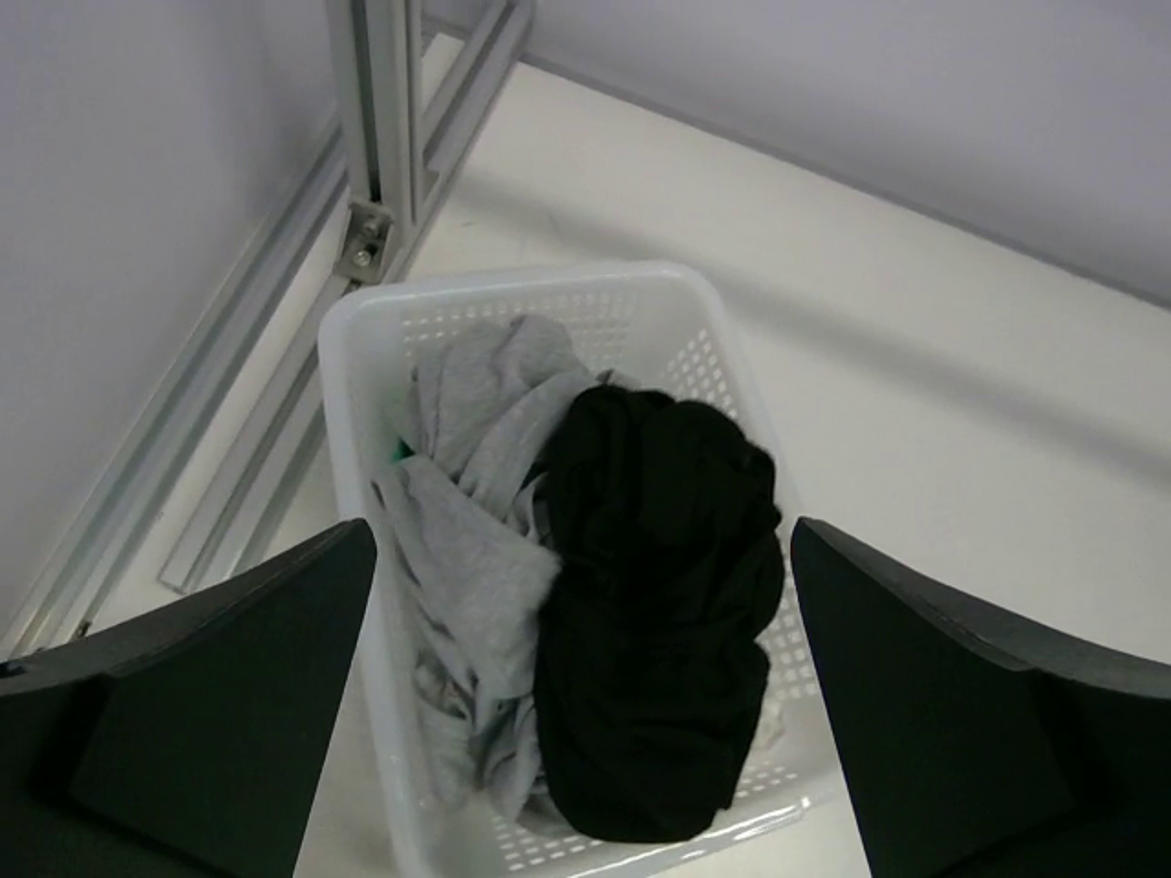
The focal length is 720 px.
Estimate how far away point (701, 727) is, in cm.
34.7
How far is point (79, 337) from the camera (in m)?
0.42
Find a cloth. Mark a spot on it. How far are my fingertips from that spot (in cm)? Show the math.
Where the fingertips would meet: pixel (582, 533), depth ≈ 14.9 cm
Cloth: pixel (494, 392), depth ≈ 41.1 cm
Forward = object depth - fingertip depth = 41.1 - 14.9 = 26.2 cm
Right of the fingertips ≈ -5.3 cm
Down from the fingertips ≈ -5.0 cm
Distance = sqrt(forward^2 + right^2 + down^2) = sqrt(26.2^2 + (-5.3)^2 + (-5.0)^2) = 27.2 cm
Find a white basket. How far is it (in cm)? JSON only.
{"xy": [648, 321], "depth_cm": 52.1}
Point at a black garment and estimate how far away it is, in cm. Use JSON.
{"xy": [652, 668], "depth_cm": 34.4}
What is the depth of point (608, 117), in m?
0.69
